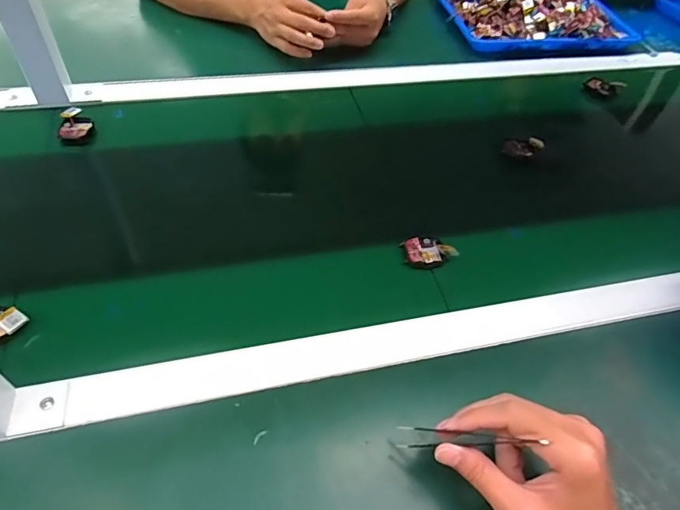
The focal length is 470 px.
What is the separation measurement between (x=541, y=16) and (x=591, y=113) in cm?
43.7

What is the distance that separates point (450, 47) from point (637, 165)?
0.835 m

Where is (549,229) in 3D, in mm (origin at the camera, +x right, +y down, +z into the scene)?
(239, -31, 542)

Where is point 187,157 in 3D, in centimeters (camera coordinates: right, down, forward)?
(-29.5, -19.1, 89.2)

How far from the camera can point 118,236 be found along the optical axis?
87.5 centimetres

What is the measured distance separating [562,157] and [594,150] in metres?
0.085

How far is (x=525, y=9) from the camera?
82.7 cm

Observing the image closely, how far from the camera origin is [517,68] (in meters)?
0.801

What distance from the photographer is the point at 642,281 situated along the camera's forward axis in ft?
1.716

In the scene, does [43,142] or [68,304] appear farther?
[43,142]

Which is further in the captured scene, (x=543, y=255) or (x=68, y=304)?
(x=543, y=255)

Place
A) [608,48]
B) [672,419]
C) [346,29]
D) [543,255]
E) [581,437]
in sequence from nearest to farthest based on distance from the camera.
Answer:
[581,437] → [672,419] → [543,255] → [346,29] → [608,48]

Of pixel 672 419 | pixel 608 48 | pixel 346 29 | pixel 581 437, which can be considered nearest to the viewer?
pixel 581 437

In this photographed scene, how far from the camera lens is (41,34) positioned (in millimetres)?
539

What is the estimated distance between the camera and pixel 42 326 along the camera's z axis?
0.431 metres

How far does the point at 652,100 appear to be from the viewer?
1.967 metres

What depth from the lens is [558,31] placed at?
0.807 meters

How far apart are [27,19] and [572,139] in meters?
1.324

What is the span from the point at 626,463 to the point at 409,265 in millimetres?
250

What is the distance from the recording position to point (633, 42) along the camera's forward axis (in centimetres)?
83.3

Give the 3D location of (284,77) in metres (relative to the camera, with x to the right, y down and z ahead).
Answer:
(-0.084, -0.268, 0.693)

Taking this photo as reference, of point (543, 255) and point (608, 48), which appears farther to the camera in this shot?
point (608, 48)

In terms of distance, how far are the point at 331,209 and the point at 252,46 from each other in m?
0.344
